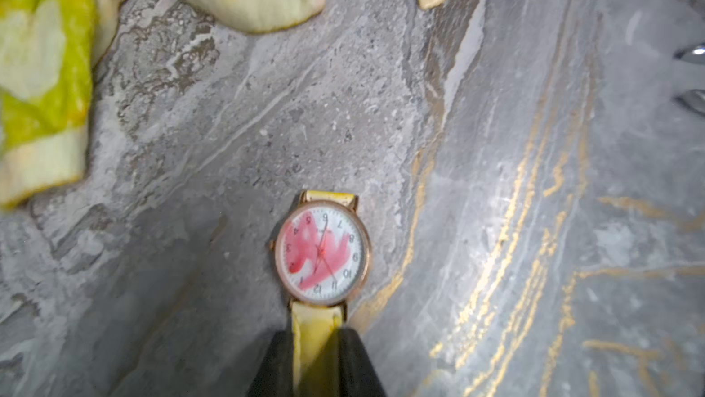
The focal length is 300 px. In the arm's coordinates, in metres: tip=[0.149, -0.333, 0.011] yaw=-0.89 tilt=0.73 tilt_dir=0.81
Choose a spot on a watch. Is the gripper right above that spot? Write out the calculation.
Watch: at (322, 250)
Spot straight below the gripper: (320, 348)
Gap right in the image ≈ 0.001 m
Gap up in the image ≈ 0.029 m
Image right, in the arm's axes = (cos(yaw), sin(yaw)) = (cos(-0.89), sin(-0.89)) = (0.629, -0.777)
Image up, in the arm's axes = (-sin(yaw), cos(yaw)) = (0.777, 0.629)
Move = gap right × image right + gap up × image up = 0.001 × (0.629, -0.777) + 0.029 × (0.777, 0.629) = (0.023, 0.017) m
Target = tip + move = (0.149, -0.333) + (0.023, 0.017) = (0.172, -0.316) m
Length of the move = √(0.023² + 0.017²) = 0.029 m
Lined up (within 0.02 m)? 0.029 ≥ 0.02, so no
